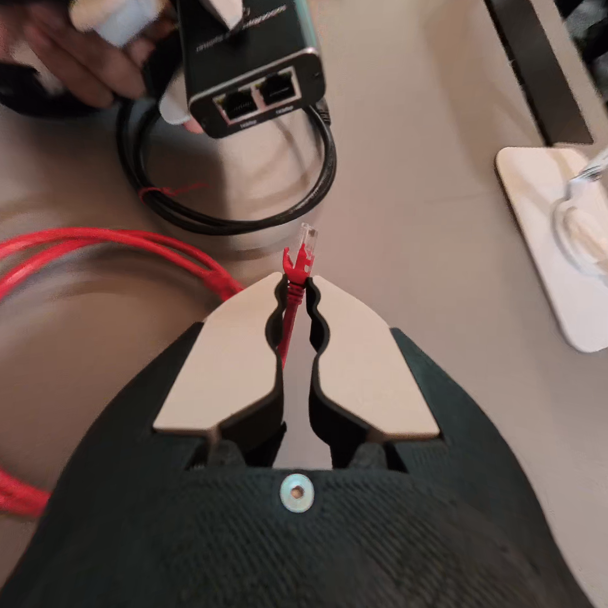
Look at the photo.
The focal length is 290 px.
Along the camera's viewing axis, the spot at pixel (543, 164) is 0.331 metres out.
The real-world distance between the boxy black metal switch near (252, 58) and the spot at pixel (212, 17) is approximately 0.030 metres.
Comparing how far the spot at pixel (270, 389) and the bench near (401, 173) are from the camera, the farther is the bench near (401, 173).
